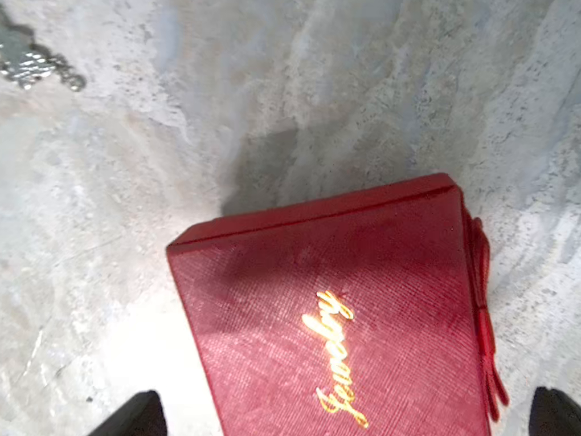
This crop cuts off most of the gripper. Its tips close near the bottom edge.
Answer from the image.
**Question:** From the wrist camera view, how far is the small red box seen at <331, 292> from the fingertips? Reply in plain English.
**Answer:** Measured from the fingertips, the small red box seen at <331, 292> is 1.2 in away.

